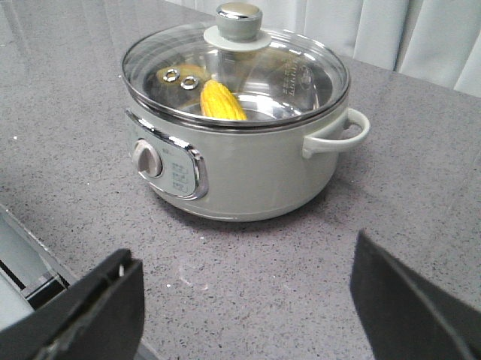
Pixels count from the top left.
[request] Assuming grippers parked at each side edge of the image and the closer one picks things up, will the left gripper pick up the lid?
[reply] yes
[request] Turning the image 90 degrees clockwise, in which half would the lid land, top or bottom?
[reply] top
